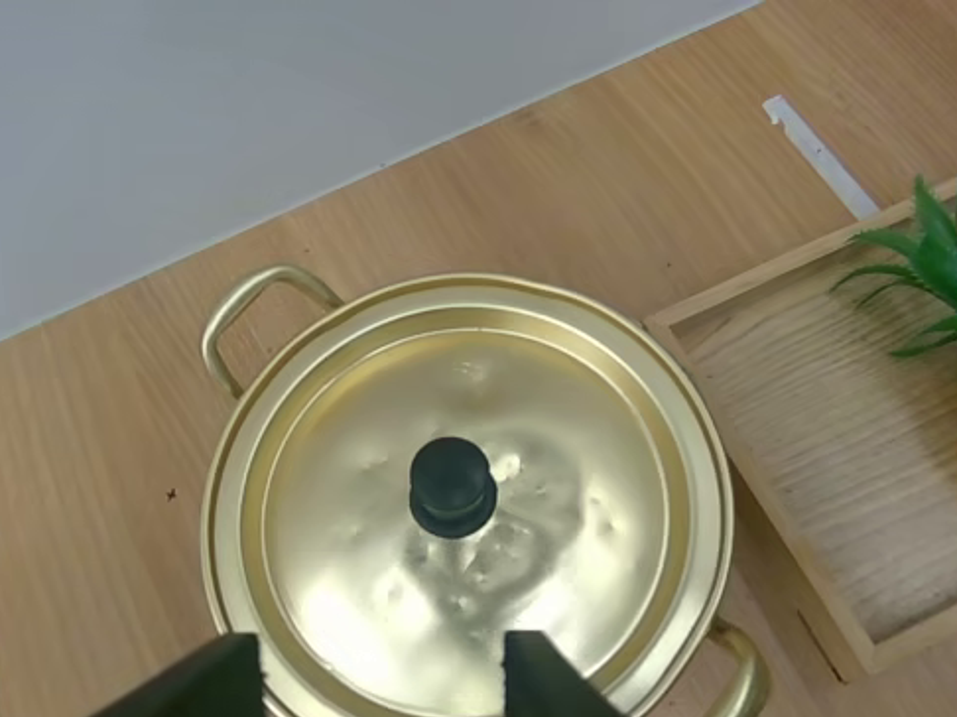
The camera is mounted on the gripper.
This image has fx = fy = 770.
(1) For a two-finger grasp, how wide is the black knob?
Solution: I'd put it at 2.5 cm.
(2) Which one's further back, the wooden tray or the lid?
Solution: The wooden tray is farther.
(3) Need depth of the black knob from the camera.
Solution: Close to 21.9 cm.
